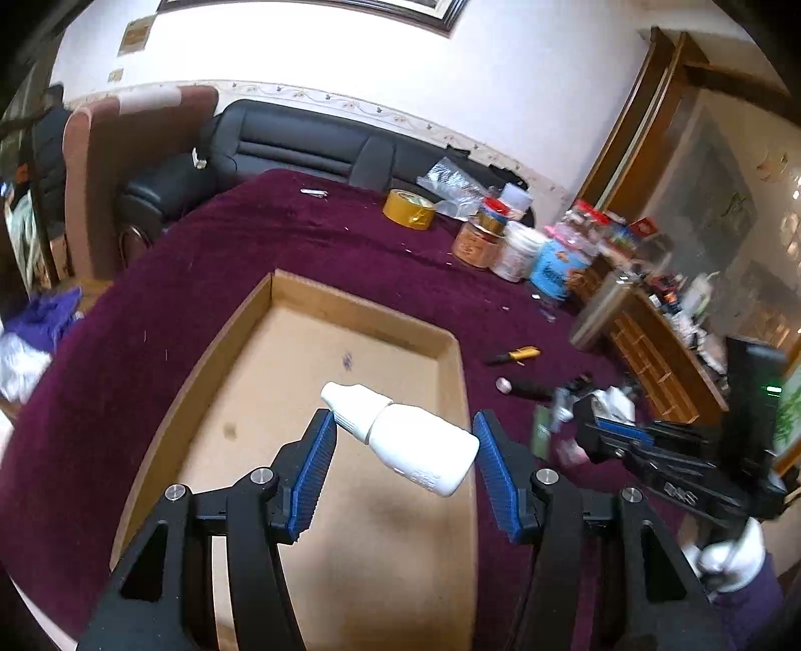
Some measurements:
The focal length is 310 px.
I need the width of the white bottle at (421, 446). In centimetres, please. Say it as you would aloud. two centimetres
The purple cloth at (396, 274) from the cardboard box at (382, 570), distance? In centimetres, please. Say it as you would aloud. thirty-seven centimetres
Which is farther out, the cardboard box at (382, 570) or the purple cloth at (396, 274)? the purple cloth
Estimate the distance from the camera to the white bottle at (421, 446). In centimetres, please. Say it as you would aloud. ten centimetres
